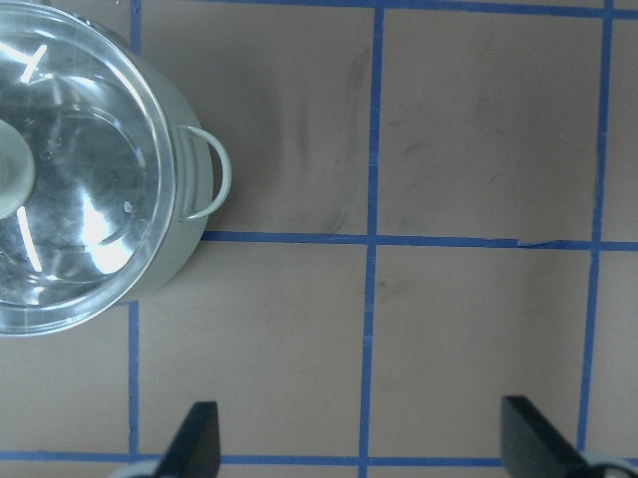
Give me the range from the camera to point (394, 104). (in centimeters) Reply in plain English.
Its depth is about 46.8 cm.
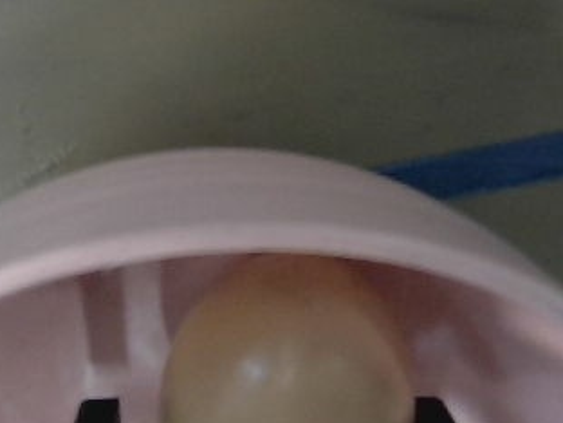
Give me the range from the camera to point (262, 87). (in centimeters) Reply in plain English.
Its depth is about 13.8 cm.
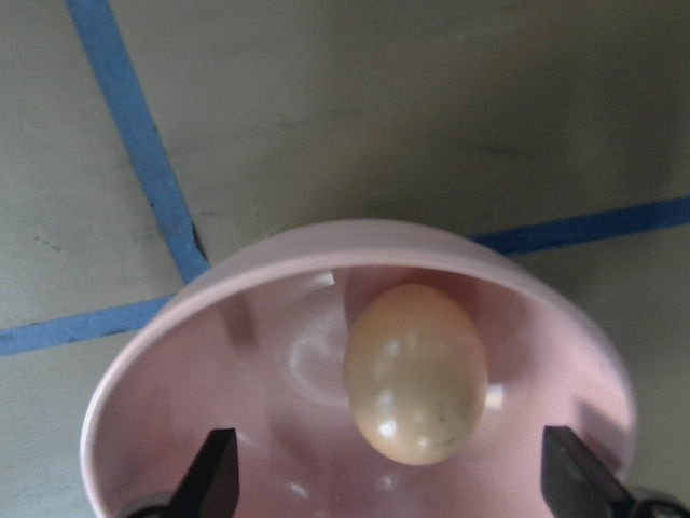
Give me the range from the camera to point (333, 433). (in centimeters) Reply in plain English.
Its depth is about 17.6 cm.
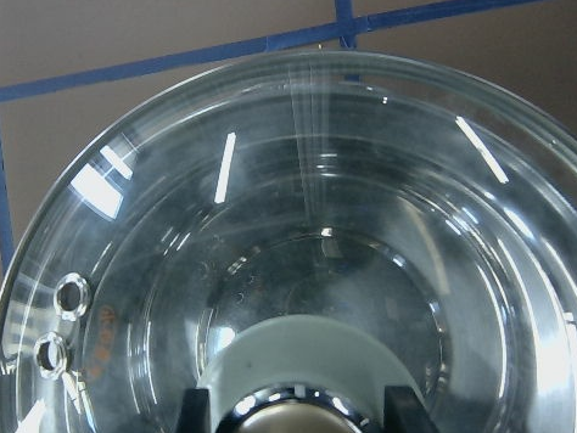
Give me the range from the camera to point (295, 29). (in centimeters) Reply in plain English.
Its depth is about 35.0 cm.
